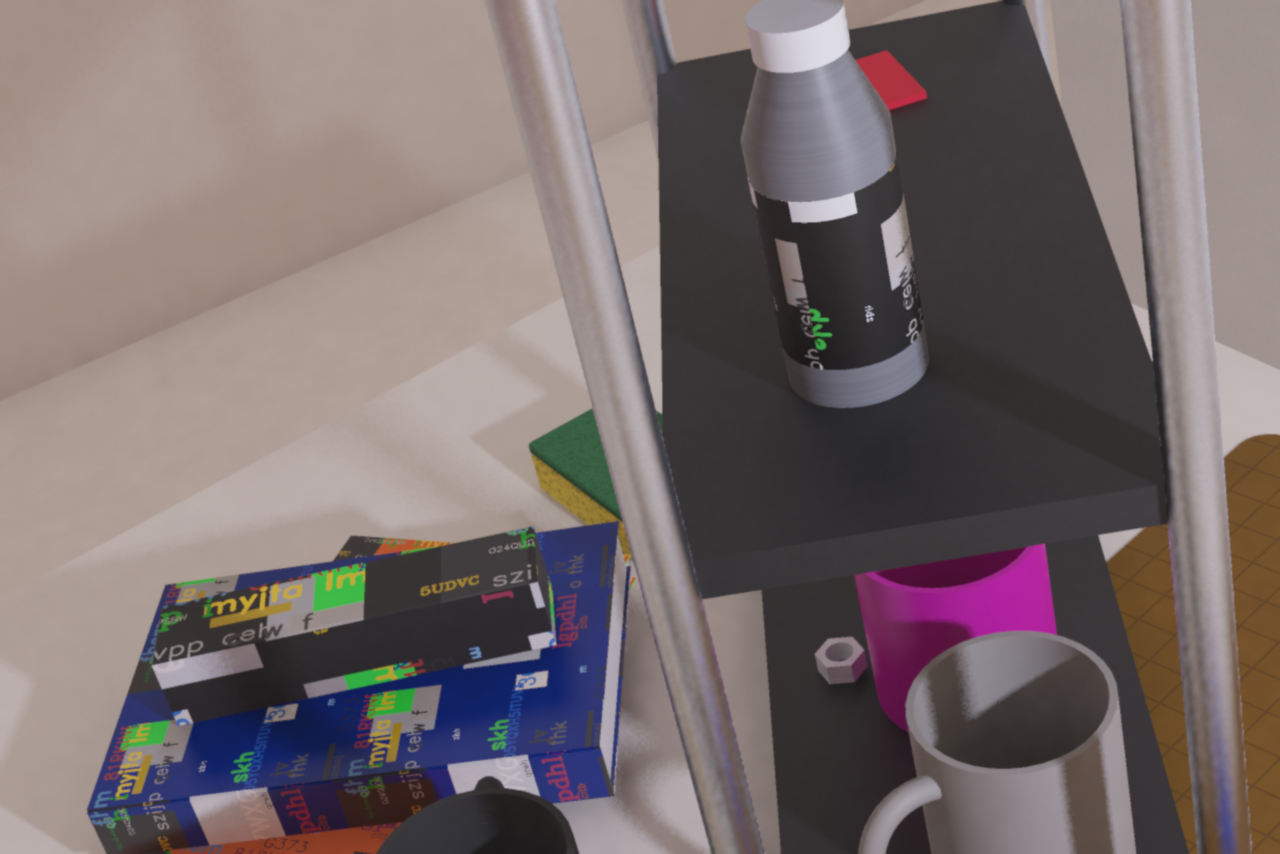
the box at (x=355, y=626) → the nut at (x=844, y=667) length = 218 mm.
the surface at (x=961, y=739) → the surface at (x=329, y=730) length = 291 mm.
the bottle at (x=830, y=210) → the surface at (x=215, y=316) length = 2601 mm.
